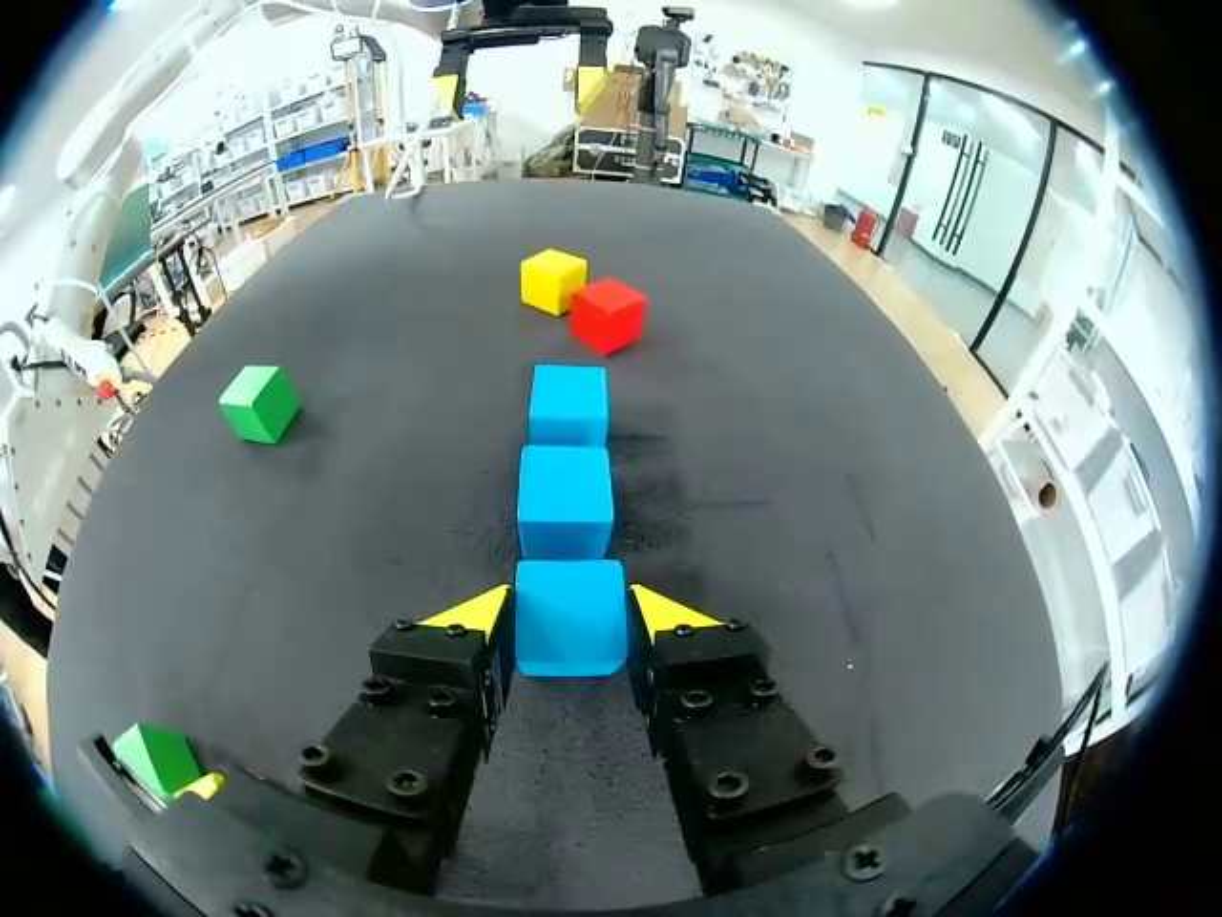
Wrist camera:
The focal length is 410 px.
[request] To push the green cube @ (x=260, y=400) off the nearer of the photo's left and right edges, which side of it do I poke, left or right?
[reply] right
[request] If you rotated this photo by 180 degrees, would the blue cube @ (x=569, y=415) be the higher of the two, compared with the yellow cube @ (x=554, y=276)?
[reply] yes
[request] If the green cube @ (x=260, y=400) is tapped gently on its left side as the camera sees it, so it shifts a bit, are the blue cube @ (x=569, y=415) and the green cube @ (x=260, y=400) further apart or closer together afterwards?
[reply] closer together
